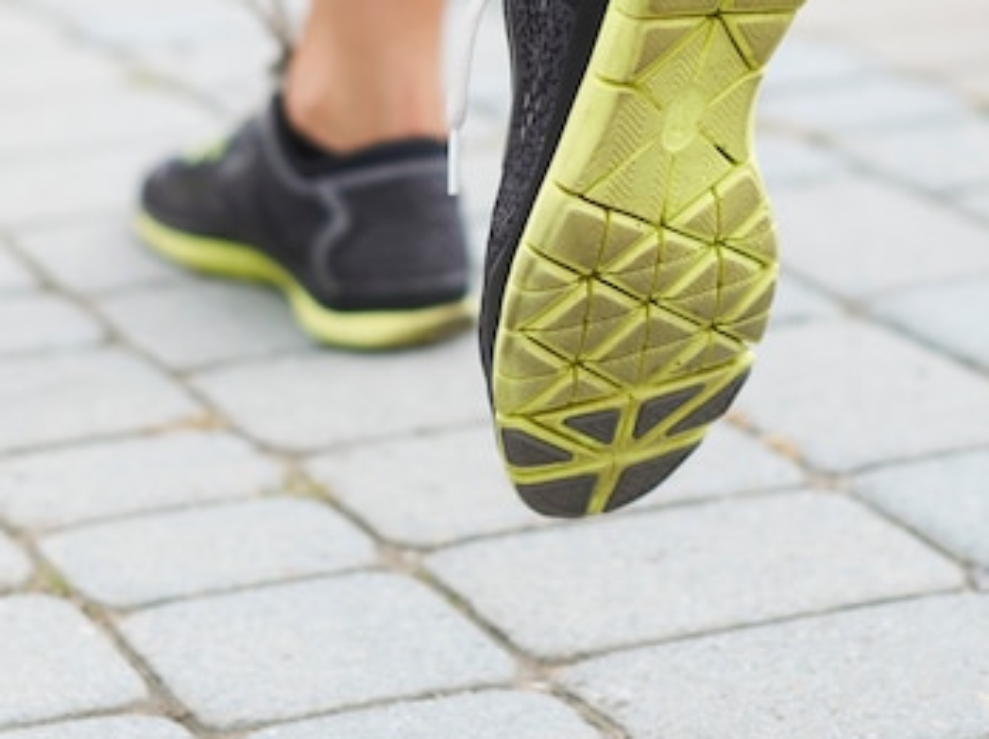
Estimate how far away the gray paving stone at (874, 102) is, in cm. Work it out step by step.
Opposite edges: (759, 120), (943, 92)
Actual size ≈ 18.4 cm
Apparent size = sqrt((943 - 759)^2 + (120 - 92)^2) = 186 px
Focal length ≈ 3180 px
Distance from the camera = focal length * actual size / apparent size = 3180 * 18.4 / 186 = 314.6 cm
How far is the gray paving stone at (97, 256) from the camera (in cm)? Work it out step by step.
Opposite edges: (22, 236), (173, 277)
Actual size ≈ 13.4 cm
Apparent size = sqrt((173 - 22)^2 + (277 - 236)^2) = 156 px
Distance from the camera = focal length * actual size / apparent size = 3180 * 13.4 / 156 = 273.2 cm
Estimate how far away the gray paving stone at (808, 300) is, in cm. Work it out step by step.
Opposite edges: (770, 313), (838, 312)
Actual size ≈ 5.4 cm
Apparent size = sqrt((838 - 770)^2 + (313 - 312)^2) = 68 px
Distance from the camera = focal length * actual size / apparent size = 3180 * 5.4 / 68 = 252.5 cm
